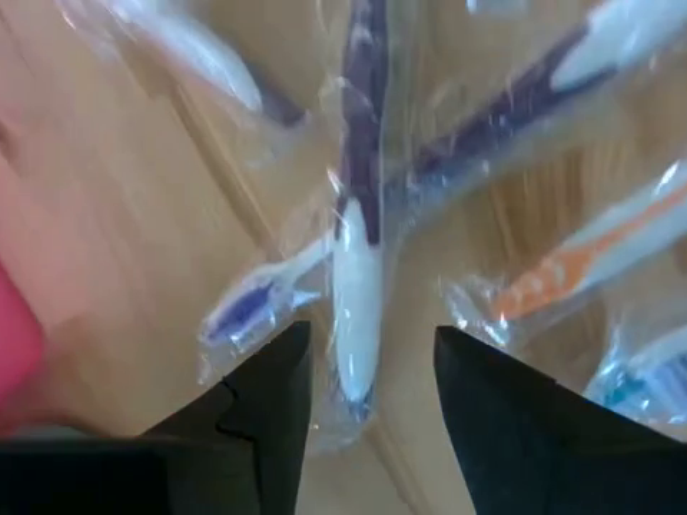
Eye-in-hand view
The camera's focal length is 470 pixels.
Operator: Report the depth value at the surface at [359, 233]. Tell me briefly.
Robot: Somewhere near 0.120 metres.
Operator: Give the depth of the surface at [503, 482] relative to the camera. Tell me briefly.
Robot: 0.074 metres.
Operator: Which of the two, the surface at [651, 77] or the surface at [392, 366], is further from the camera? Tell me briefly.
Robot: The surface at [392, 366], by depth.
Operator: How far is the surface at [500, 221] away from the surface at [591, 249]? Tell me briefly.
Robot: 0.022 metres
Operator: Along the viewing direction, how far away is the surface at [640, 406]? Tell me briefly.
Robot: 0.111 metres, roughly.
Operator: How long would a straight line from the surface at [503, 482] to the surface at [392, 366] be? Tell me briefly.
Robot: Somewhere around 0.069 metres.
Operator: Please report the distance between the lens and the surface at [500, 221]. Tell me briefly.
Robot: Estimated at 0.118 metres.
